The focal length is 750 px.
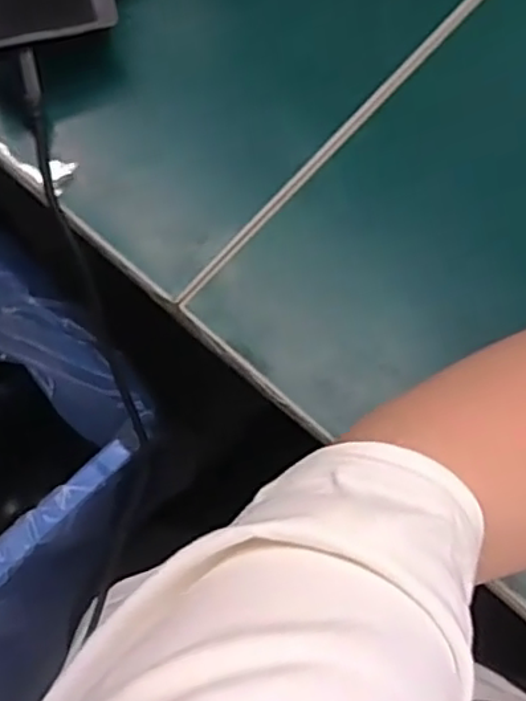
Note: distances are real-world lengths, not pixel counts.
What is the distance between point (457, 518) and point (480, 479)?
0.100 metres

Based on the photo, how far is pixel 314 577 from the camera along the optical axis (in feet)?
0.735

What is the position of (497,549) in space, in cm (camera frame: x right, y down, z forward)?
(10.3, 8.9, 34.4)

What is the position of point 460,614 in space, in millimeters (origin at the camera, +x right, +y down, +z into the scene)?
(61, 83, 240)

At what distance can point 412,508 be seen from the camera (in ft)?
0.814

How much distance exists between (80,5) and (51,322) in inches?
8.85

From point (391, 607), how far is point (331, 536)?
0.026 metres

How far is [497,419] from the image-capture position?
35.2cm

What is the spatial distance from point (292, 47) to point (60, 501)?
30.8 cm

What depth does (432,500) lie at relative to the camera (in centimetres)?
25.5

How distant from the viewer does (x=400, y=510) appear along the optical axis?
24.6 centimetres

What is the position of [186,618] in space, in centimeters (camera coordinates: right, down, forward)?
(-2.3, 8.2, 22.3)

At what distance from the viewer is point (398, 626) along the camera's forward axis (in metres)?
0.217

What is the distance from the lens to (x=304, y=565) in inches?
8.92

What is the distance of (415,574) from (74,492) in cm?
30.3

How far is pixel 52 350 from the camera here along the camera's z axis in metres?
0.535

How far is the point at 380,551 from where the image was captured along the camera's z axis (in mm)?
231
